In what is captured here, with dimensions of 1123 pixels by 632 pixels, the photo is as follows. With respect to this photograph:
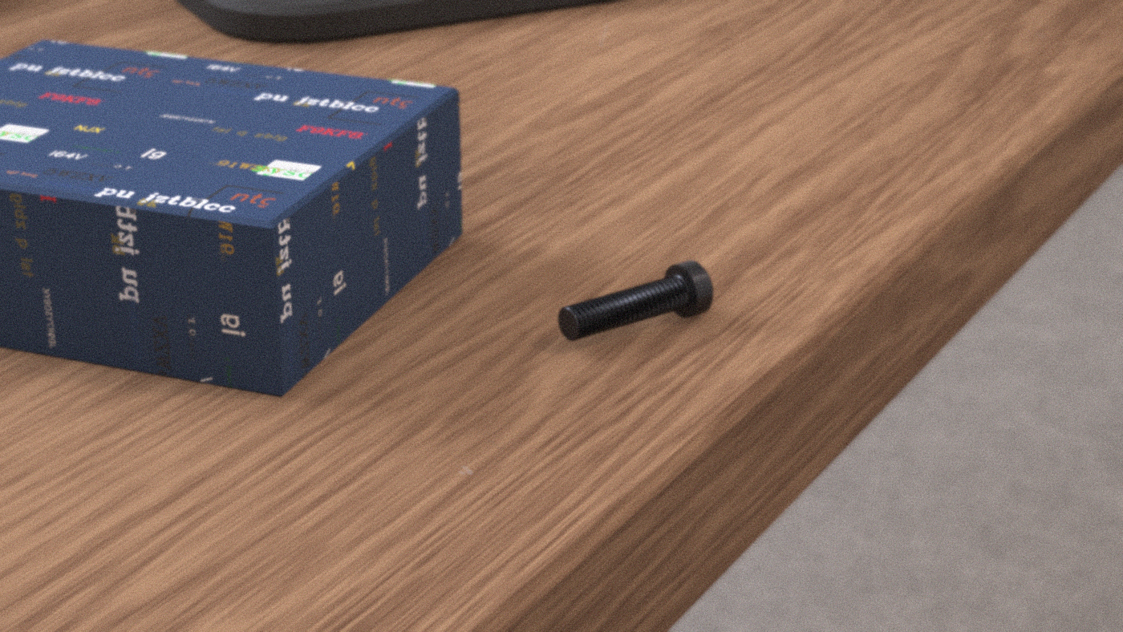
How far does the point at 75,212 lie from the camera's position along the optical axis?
299 millimetres

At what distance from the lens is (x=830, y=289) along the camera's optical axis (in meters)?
0.338

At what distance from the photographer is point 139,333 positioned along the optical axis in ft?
0.996

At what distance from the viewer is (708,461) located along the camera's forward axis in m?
0.291

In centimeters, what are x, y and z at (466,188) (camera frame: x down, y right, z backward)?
(-2.5, -1.9, -38.4)

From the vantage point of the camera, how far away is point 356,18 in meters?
0.475

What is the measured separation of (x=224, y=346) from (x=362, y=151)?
4.1 centimetres

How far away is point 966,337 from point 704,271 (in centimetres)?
154.2

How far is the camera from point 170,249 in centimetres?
29.5

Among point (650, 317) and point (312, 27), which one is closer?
point (650, 317)

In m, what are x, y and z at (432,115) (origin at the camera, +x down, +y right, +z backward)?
(-0.035, -0.023, -0.338)

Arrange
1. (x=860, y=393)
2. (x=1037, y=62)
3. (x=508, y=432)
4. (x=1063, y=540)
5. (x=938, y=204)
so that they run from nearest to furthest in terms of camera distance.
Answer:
1. (x=508, y=432)
2. (x=860, y=393)
3. (x=938, y=204)
4. (x=1037, y=62)
5. (x=1063, y=540)

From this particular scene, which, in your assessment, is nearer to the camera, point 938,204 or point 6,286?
point 6,286

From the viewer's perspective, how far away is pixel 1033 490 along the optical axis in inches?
61.35

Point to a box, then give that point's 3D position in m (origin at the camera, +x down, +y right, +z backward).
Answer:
[212, 209], at (-0.016, -0.053, -0.292)

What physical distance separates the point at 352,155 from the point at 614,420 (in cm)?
6.3

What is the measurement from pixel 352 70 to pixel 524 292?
0.137 meters

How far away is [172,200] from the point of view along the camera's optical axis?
29.5cm
